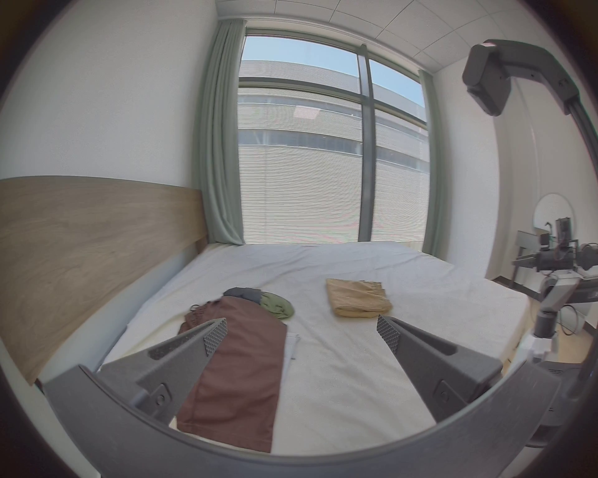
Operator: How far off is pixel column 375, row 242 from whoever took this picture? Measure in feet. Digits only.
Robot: 5.4
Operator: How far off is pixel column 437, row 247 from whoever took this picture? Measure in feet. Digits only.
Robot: 5.6
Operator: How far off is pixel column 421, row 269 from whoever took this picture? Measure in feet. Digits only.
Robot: 3.0
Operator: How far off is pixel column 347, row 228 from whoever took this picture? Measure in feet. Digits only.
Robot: 5.8
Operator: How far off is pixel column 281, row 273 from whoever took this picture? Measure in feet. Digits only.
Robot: 2.8
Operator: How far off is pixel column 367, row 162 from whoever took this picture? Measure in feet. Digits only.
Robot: 5.2
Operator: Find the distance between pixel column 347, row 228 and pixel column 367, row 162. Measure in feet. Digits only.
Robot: 2.5
